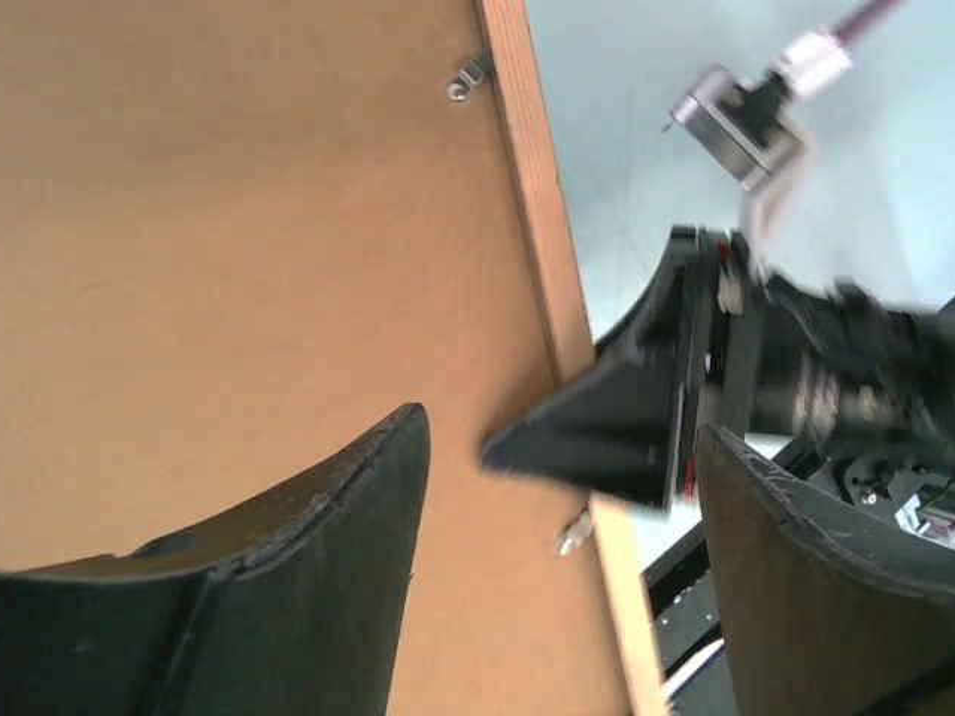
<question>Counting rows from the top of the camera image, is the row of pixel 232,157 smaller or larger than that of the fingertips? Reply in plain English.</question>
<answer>The row number is smaller for pixel 232,157.</answer>
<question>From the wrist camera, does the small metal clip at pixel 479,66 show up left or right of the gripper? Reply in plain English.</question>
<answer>For alignment with the small metal clip at pixel 479,66, the direction of travel is left.</answer>
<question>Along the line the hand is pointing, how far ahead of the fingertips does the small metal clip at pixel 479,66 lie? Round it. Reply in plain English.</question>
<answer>The forward offset of the small metal clip at pixel 479,66 from the gripper's fingertips along the tool axis is 6 inches.</answer>
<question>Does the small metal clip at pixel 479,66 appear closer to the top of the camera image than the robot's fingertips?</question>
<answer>Yes.</answer>
